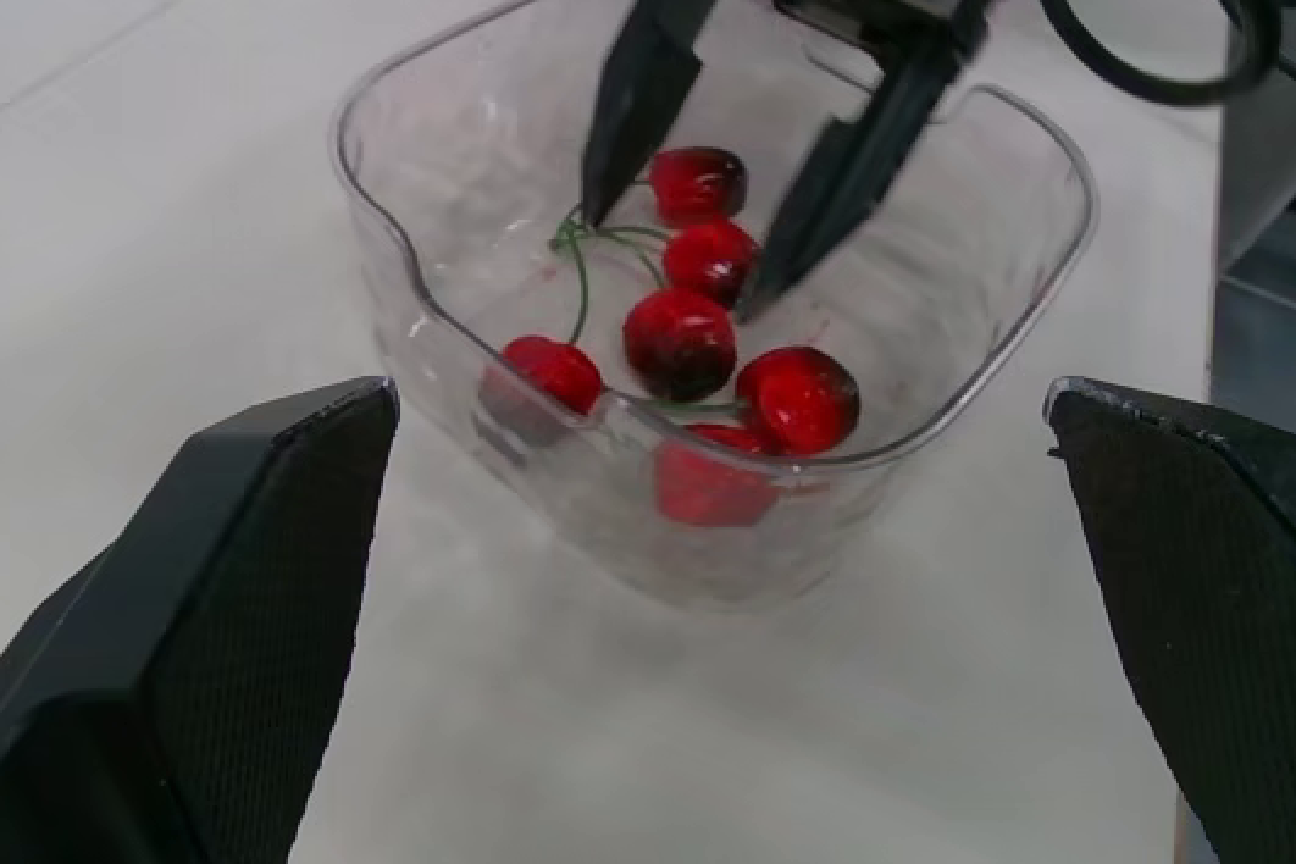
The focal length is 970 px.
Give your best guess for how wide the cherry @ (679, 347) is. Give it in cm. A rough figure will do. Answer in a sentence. The cherry @ (679, 347) is approximately 3 cm in width.
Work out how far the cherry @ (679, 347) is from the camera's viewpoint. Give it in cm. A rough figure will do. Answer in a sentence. The photo places the cherry @ (679, 347) at a depth of 26 cm.
